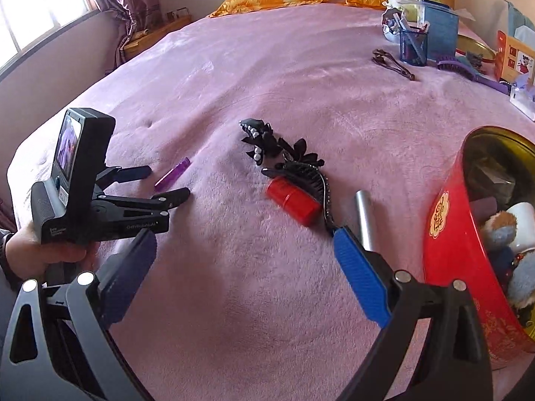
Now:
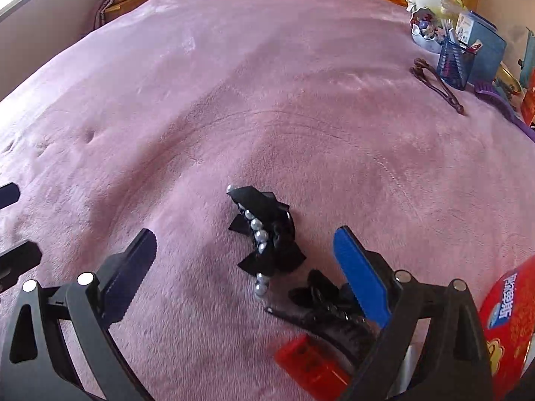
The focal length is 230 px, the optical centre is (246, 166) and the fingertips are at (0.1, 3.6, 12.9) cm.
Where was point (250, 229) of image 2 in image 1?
[250, 132]
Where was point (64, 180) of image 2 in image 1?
[135, 145]
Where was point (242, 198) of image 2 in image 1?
[245, 122]
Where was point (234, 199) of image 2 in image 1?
[242, 124]
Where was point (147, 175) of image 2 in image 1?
[195, 133]
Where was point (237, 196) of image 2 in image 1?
[242, 122]
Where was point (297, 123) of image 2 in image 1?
[278, 97]
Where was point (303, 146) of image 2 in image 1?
[281, 106]
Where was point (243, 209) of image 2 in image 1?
[246, 126]
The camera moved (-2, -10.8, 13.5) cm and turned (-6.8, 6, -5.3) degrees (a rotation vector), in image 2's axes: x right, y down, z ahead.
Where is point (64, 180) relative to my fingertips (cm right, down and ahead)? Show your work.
Match in image 1: (135, 145)
Lens distortion: too large to triangulate
Depth by eye ≈ 18.7 cm
Right of the camera ≈ -19.4 cm
Down from the camera ≈ 1.6 cm
From the fingertips = (right, down, depth) - fingertips = (-19.4, 1.6, 18.7) - (0.1, 3.6, 12.9) = (-19.5, -2.0, 5.8) cm
Between the fingers? no
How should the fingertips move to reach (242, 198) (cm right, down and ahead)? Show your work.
Match in image 1: (245, 122)
Lens distortion: small
With the camera's turn undone = (245, 122) rotated by (6.8, -6, 5.3) degrees = (226, 92)
Parallax in y = 92 - 198 = -106 px
Pixels from centre = 92 - 166 = -74 px
Depth = (focal length · move down - pixels from centre · move ahead) / parallax = (230 · (-10.8) - (-74) · 13.5) / (-106) = (-2484 - (-999)) / (-106) = -1485 / (-106) = 14.0 cm
Right of the camera = (x - centre x) · depth / focal length = (242 - 246) · 14.0 / 230 = -0.2 cm
Down from the camera = (y - centre y) · depth / focal length = (198 - 166) · 14.0 / 230 = 1.9 cm
From the fingertips = (right, down, depth) - fingertips = (-0.2, 1.9, 14.0) - (0.1, 3.6, 12.9) = (-0.3, -1.7, 1.1) cm
Between the fingers? maybe
